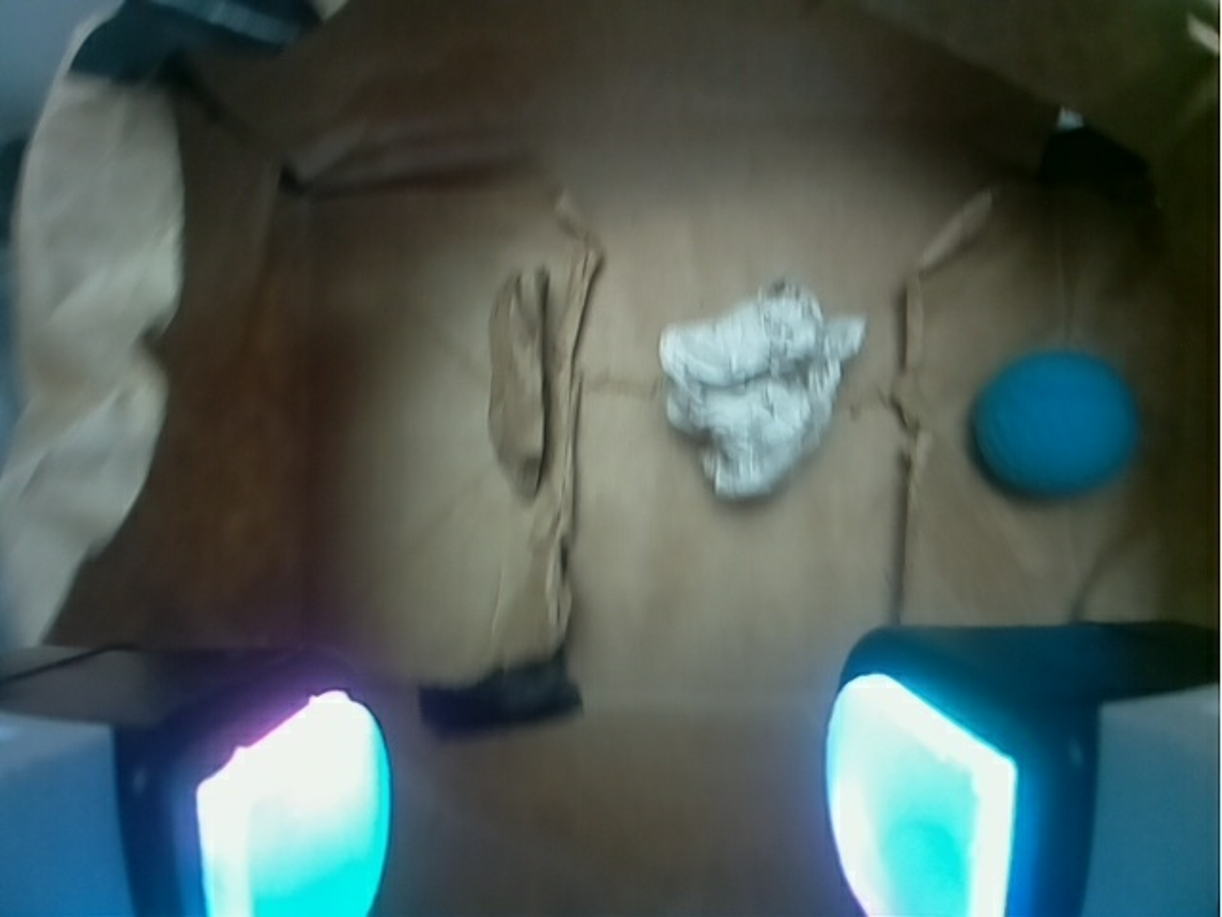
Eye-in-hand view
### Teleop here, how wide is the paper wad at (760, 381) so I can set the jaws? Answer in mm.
53

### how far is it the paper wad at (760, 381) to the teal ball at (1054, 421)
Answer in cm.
7.9

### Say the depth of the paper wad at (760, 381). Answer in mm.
153

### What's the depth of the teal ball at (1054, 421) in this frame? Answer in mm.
155

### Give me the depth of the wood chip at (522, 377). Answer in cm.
17.3

